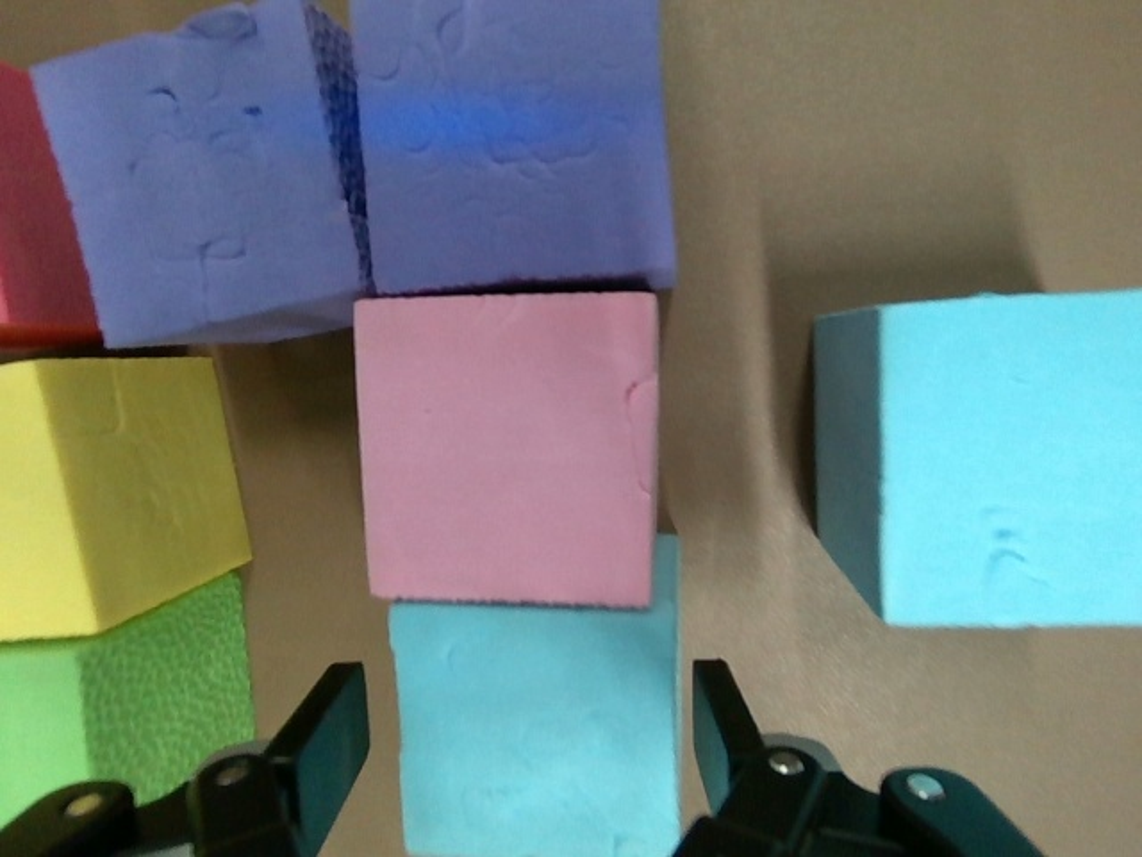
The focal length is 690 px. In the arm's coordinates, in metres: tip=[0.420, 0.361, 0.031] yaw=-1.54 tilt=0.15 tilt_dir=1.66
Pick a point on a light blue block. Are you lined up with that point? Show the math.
Light blue block: at (536, 722)
Spot straight below the gripper: (529, 682)
Error right in the picture ≈ 0.005 m
Error up in the picture ≈ 0.002 m
Picture right, in the arm's axes = (cos(yaw), sin(yaw)) = (cos(-1.54), sin(-1.54)) = (0.031, -1.000)
Picture up, in the arm's axes = (-sin(yaw), cos(yaw)) = (1.000, 0.031)
Move = error right · picture right + error up · picture up = 0.005 · (0.031, -1.000) + 0.002 · (1.000, 0.031) = (0.002, -0.005) m
New position = tip + move = (0.420, 0.361) + (0.002, -0.005) = (0.422, 0.356) m
Length of the move = √(0.002² + (-0.005)²) = 0.005 m
Lined up (within 0.02 m)? 0.005 < 0.02, so yes
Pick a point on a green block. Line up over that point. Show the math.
Green block: at (118, 722)
Spot straight below the gripper: (529, 682)
Error right in the picture ≈ -0.103 m
Error up in the picture ≈ -0.012 m
Picture right, in the arm's axes = (cos(yaw), sin(yaw)) = (cos(-1.54), sin(-1.54)) = (0.031, -1.000)
Picture up, in the arm's axes = (-sin(yaw), cos(yaw)) = (1.000, 0.031)
Move = error right · picture right + error up · picture up = -0.103 · (0.031, -1.000) + (-0.012) · (1.000, 0.031) = (-0.015, 0.103) m
New position = tip + move = (0.420, 0.361) + (-0.015, 0.103) = (0.405, 0.464) m
Length of the move = √((-0.015)² + 0.103²) = 0.104 m
Lined up already (within 0.02 m)? 0.104 ≥ 0.02, so no
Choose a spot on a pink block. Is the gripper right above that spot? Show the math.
Pink block: at (507, 447)
Spot straight below the gripper: (529, 682)
Error right in the picture ≈ 0.001 m
Error up in the picture ≈ 0.059 m
Picture right, in the arm's axes = (cos(yaw), sin(yaw)) = (cos(-1.54), sin(-1.54)) = (0.031, -1.000)
Picture up, in the arm's axes = (-sin(yaw), cos(yaw)) = (1.000, 0.031)
Move = error right · picture right + error up · picture up = 0.001 · (0.031, -1.000) + 0.059 · (1.000, 0.031) = (0.059, 0.001) m
New position = tip + move = (0.420, 0.361) + (0.059, 0.001) = (0.479, 0.362) m
Length of the move = √(0.059² + 0.001²) = 0.059 m
Lined up (within 0.02 m)? 0.059 ≥ 0.02, so no
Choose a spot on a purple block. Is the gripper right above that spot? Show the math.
Purple block: at (511, 134)
Spot straight below the gripper: (529, 682)
Error right in the picture ≈ 0.003 m
Error up in the picture ≈ 0.119 m
Picture right, in the arm's axes = (cos(yaw), sin(yaw)) = (cos(-1.54), sin(-1.54)) = (0.031, -1.000)
Picture up, in the arm's axes = (-sin(yaw), cos(yaw)) = (1.000, 0.031)
Move = error right · picture right + error up · picture up = 0.003 · (0.031, -1.000) + 0.119 · (1.000, 0.031) = (0.119, 0.001) m
New position = tip + move = (0.420, 0.361) + (0.119, 0.001) = (0.539, 0.362) m
Length of the move = √(0.119² + 0.001²) = 0.119 m
Lined up (within 0.02 m)? 0.119 ≥ 0.02, so no
